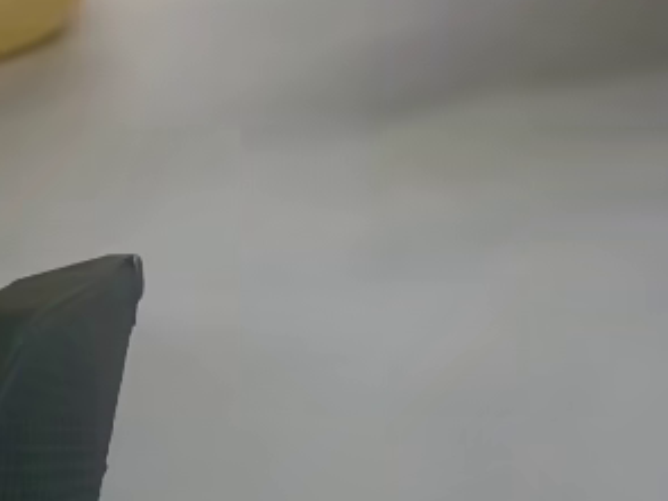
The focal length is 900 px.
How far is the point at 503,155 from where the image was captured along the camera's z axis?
0.19 metres

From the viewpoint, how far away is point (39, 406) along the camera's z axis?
73 millimetres

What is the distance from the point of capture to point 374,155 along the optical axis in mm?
191

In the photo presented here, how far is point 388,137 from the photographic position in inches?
7.67

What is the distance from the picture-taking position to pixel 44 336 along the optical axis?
0.248 ft

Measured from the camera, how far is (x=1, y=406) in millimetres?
67

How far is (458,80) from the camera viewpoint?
20.8 cm

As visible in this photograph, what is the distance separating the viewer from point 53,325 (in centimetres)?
7.8
